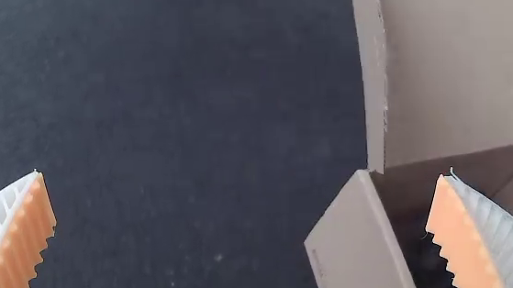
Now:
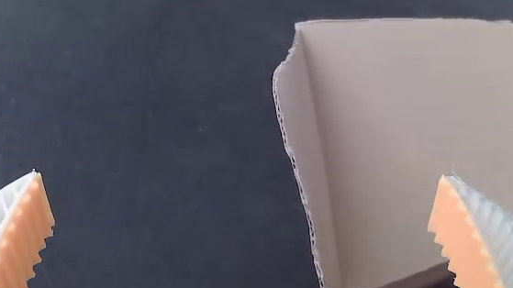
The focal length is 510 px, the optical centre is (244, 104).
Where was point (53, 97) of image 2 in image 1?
[98, 48]
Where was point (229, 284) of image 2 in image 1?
[251, 203]
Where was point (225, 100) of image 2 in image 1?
[252, 47]
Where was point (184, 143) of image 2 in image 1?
[214, 83]
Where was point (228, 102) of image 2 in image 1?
[254, 49]
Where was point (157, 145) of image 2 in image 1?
[190, 85]
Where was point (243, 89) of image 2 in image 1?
[269, 38]
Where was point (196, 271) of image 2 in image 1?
[221, 190]
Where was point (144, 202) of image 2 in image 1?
[177, 132]
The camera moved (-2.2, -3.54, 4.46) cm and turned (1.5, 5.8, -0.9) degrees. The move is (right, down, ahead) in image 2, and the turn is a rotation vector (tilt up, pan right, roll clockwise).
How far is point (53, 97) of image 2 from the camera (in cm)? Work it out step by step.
Match in image 1: (98, 48)
Lens distortion: too large to triangulate
Depth by eye ~ 36.7 cm
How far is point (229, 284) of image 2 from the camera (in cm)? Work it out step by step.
Match in image 1: (251, 203)
Lens distortion: too large to triangulate
Depth by eye ~ 29.8 cm
